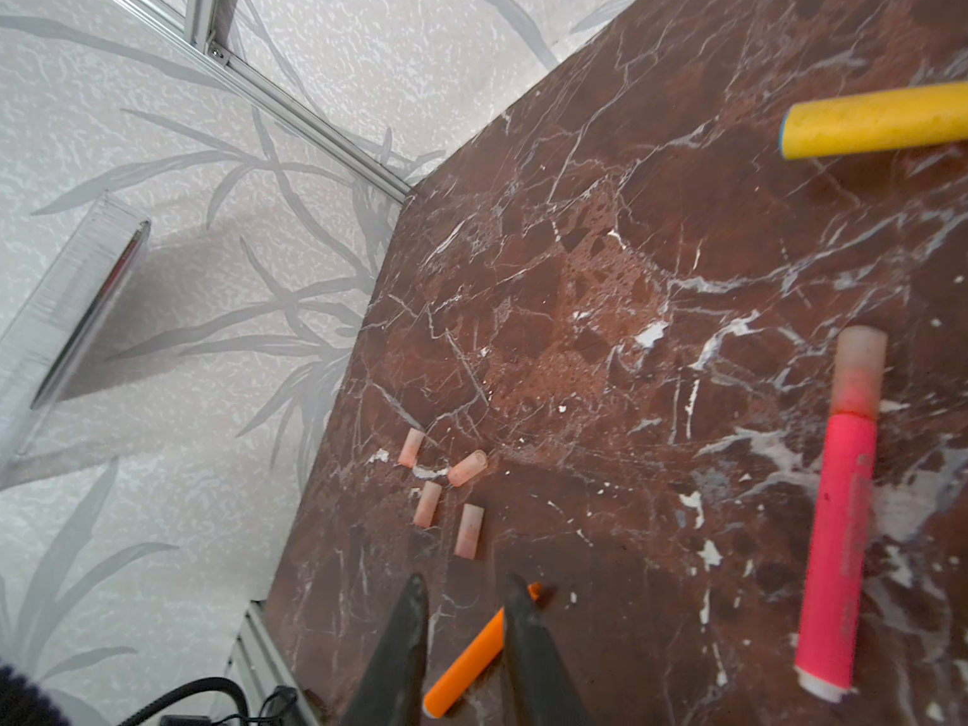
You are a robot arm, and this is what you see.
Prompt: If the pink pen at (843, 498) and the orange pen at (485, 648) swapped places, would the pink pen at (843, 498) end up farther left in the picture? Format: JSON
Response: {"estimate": "yes"}

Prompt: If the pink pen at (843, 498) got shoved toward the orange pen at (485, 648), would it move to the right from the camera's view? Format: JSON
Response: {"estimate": "no"}

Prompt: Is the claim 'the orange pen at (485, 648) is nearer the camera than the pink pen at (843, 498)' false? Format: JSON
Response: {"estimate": "yes"}

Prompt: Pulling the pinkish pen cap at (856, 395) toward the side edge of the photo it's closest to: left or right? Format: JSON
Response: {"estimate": "right"}

